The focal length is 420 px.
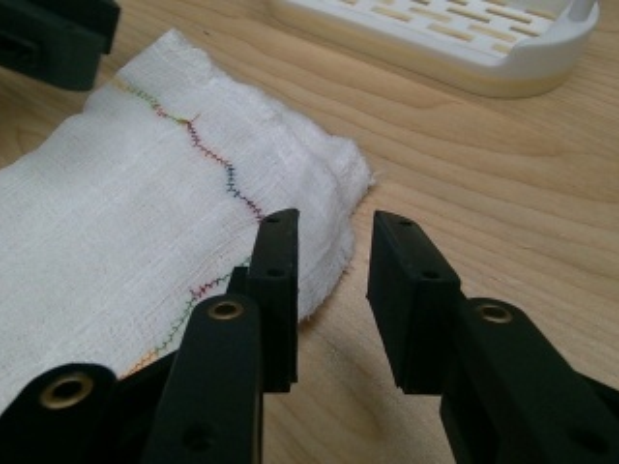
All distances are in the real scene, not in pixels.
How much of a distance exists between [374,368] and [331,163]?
75 millimetres

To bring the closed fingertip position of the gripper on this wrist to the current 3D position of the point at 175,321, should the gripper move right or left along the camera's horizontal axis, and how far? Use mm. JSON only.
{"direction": "left", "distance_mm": 49}

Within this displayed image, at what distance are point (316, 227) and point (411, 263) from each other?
0.068m

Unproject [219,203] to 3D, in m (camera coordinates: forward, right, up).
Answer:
(0.154, -0.033, 0.010)

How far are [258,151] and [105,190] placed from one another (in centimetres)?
6.3

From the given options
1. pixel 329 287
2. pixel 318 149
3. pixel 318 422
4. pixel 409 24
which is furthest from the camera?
pixel 409 24

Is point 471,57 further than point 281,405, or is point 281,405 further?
point 471,57

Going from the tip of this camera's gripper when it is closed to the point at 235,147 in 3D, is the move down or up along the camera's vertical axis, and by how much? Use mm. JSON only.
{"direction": "up", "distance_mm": 42}

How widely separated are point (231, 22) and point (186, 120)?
0.092 m

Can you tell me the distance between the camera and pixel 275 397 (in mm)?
122

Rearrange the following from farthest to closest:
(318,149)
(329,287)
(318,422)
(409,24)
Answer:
(409,24) → (318,149) → (329,287) → (318,422)

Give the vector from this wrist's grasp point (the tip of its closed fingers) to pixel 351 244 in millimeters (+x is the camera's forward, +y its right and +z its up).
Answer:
(34, 8, 4)

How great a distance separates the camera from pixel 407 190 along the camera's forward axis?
160 mm

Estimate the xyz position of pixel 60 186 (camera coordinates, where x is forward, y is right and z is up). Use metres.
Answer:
(0.167, -0.101, 0.018)

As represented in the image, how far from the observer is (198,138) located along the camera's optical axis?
175mm

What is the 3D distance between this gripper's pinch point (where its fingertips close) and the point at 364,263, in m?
0.035

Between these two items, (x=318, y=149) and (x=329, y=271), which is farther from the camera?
(x=318, y=149)

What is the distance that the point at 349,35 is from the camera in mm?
211

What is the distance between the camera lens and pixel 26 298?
14.0 cm

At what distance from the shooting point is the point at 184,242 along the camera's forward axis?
147 millimetres

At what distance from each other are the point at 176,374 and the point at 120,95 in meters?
0.171

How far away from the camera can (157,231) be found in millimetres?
152

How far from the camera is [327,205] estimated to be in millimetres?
146

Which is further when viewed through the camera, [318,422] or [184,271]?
[184,271]

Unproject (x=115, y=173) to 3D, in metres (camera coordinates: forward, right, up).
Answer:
(0.168, -0.079, 0.024)

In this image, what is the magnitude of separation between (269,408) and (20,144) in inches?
6.69

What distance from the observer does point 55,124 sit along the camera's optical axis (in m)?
0.198
